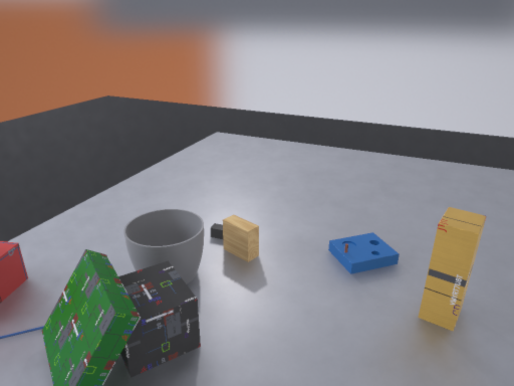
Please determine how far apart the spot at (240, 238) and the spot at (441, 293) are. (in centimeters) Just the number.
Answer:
31.4
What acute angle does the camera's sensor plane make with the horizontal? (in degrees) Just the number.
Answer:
66
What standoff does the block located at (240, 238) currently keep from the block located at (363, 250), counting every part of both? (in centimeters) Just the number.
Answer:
12.6
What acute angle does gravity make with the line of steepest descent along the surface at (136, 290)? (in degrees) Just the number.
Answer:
90
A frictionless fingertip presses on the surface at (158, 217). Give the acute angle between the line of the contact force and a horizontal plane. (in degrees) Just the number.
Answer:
2
